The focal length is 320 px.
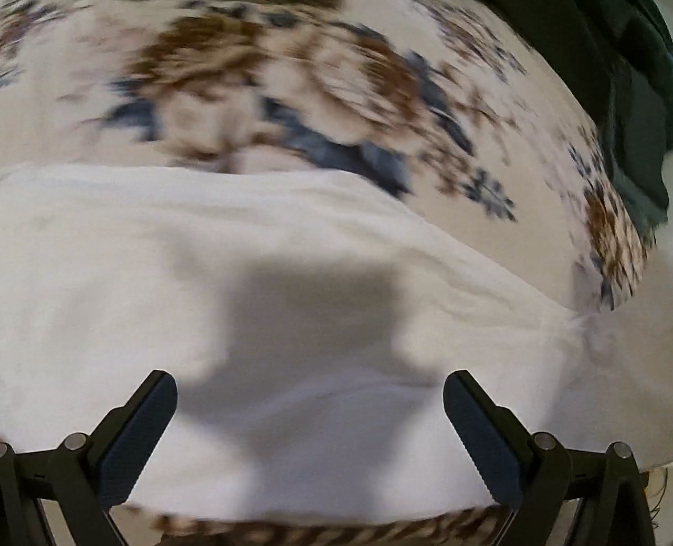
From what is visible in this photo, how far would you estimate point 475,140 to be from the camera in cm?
32.8

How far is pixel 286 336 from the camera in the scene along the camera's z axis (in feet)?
0.68

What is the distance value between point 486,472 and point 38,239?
0.945ft

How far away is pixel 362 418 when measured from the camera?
0.21m

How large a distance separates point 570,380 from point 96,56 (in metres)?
0.61

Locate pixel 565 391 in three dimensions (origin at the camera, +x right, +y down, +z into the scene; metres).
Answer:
(0.242, 0.121, 0.256)

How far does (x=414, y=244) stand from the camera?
0.25 meters

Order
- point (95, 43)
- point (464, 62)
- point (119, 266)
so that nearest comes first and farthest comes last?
point (119, 266) → point (95, 43) → point (464, 62)

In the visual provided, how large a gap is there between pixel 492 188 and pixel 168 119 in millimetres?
330

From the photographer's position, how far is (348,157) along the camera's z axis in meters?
0.27

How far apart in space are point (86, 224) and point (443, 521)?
1.228 feet

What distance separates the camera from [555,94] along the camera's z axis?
0.42 metres

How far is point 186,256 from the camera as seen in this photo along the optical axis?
0.634ft

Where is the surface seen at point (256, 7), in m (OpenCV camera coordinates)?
(-0.088, -0.322, 0.280)

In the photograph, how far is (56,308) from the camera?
15.4 cm

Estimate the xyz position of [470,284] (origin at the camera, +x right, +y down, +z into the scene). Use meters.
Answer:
(0.113, 0.009, 0.255)

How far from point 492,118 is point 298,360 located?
1.228 feet

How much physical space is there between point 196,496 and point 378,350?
0.16m

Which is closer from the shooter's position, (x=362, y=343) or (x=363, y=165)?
(x=362, y=343)

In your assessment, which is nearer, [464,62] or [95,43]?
[95,43]

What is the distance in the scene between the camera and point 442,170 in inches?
11.78

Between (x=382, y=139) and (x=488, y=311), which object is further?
(x=382, y=139)

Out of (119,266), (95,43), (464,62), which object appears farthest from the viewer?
(464,62)
